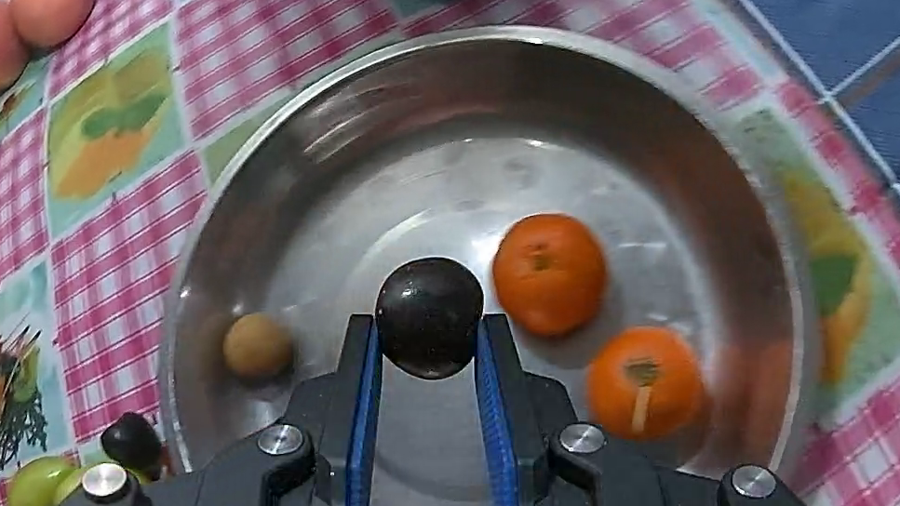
- In image pixel coordinates, with x growing rightward, does the small brown fruit at <257, 344> have a smaller x value than the dark round fruit at <429, 317>?
- yes
- Moving straight from the camera at a steady speed, which of the dark round fruit at <429, 317> or the small brown fruit at <257, 344> would be reached later?
- the small brown fruit
- If the arm is centered on the dark round fruit at <429, 317> and needs to be centered on the small brown fruit at <257, 344>, does it move right or left in the camera view?
- left
- Assuming the small brown fruit at <257, 344> and the dark round fruit at <429, 317> were identical in real size, which would cover more pixels, the small brown fruit at <257, 344> or the dark round fruit at <429, 317>?
- the dark round fruit
